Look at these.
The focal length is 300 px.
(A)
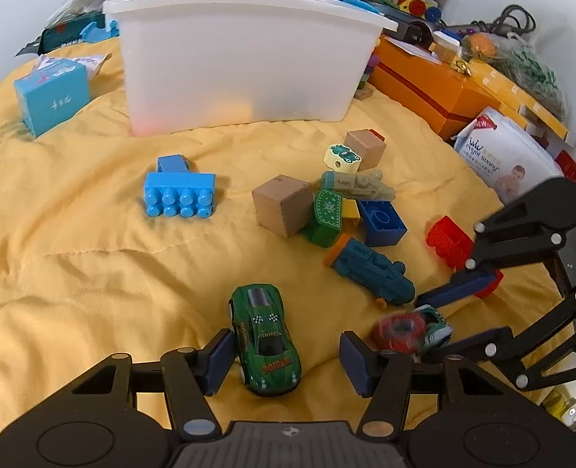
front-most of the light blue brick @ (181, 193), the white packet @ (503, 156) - The light blue brick.
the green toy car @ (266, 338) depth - 14.4 cm.
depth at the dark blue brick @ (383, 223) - 22.2 cm.
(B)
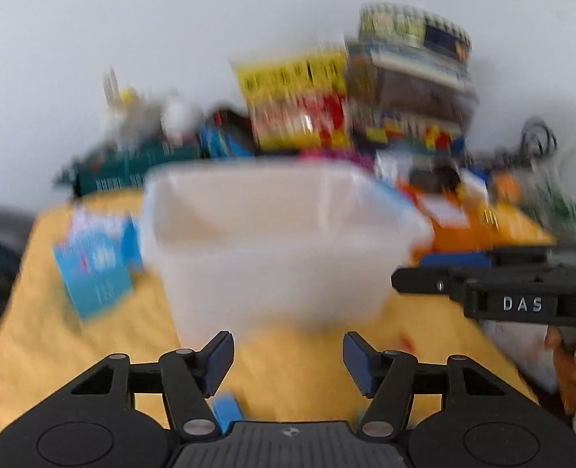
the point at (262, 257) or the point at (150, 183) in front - The point at (262, 257).
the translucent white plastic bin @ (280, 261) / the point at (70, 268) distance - 25.4 cm.
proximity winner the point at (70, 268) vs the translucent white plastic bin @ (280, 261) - The translucent white plastic bin @ (280, 261).
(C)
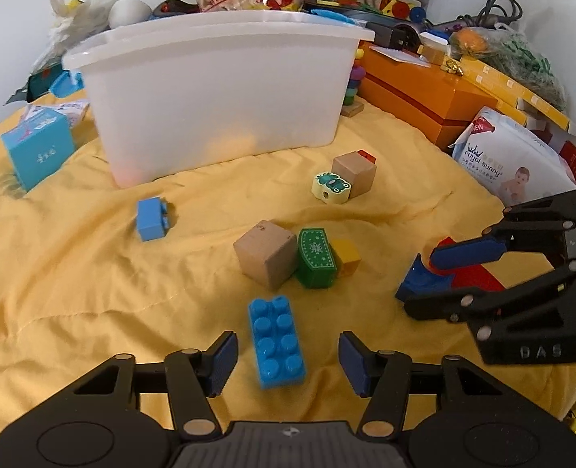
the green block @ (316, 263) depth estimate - 19.0 cm.
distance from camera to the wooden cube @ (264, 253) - 18.0 cm.
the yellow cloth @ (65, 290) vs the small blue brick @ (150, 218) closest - The yellow cloth.
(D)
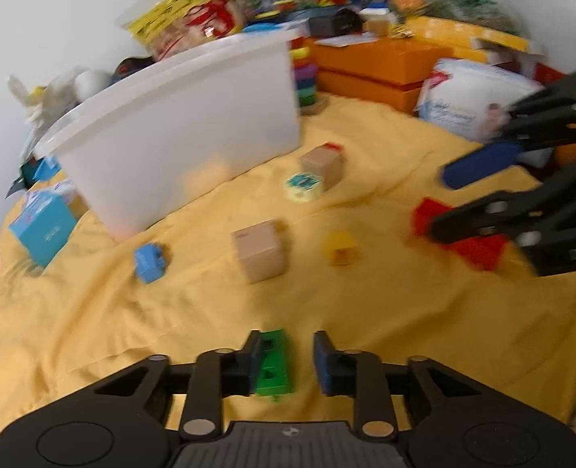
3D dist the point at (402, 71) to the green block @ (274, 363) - 37.3 cm.
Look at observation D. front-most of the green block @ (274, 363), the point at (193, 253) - The green block @ (274, 363).
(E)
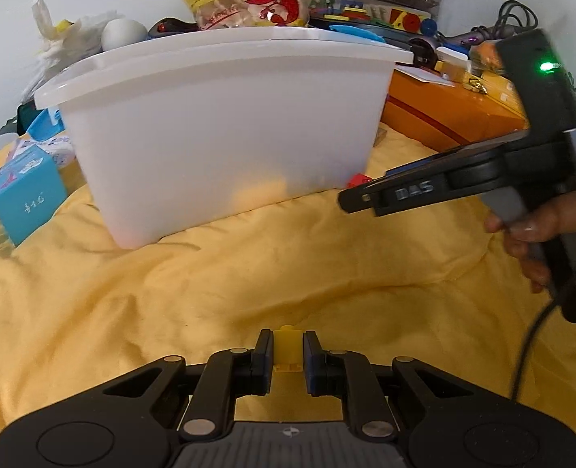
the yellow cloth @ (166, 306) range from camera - 18.2 cm.
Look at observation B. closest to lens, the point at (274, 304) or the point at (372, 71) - The point at (274, 304).
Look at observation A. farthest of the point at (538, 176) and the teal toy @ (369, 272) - The point at (538, 176).
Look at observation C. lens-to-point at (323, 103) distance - 29.4 cm.
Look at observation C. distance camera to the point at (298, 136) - 31.2 cm.
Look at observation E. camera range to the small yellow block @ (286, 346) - 12.7 cm.
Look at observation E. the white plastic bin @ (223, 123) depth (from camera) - 18.9 cm.
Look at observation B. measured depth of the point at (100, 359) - 24.7 cm.
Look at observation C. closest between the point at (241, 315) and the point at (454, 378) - The point at (454, 378).
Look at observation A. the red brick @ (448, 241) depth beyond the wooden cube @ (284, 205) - 3.2 cm.
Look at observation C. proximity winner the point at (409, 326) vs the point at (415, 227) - The point at (409, 326).
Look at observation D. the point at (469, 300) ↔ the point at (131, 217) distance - 30.3 cm.
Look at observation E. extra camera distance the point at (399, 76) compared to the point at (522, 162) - 25.9 cm.
